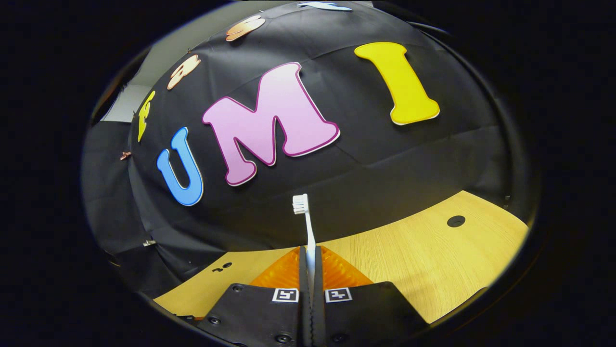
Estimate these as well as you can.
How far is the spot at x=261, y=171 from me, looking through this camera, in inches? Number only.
16.4
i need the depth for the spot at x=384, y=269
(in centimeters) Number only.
24.1
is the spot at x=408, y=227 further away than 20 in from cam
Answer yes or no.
No
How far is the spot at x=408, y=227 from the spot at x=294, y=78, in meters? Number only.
0.541
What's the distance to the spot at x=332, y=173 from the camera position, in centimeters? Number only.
38.3
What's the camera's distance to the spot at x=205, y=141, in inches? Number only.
16.3
